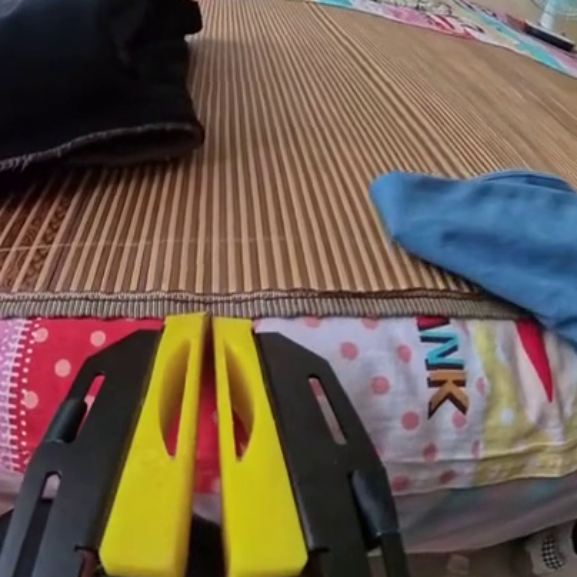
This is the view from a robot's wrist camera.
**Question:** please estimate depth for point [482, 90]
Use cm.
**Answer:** 55.8 cm

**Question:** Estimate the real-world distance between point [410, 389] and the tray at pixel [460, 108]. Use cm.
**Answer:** no tray visible

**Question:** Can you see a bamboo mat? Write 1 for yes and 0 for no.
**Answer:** 1

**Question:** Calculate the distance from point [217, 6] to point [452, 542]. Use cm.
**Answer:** 89.0 cm

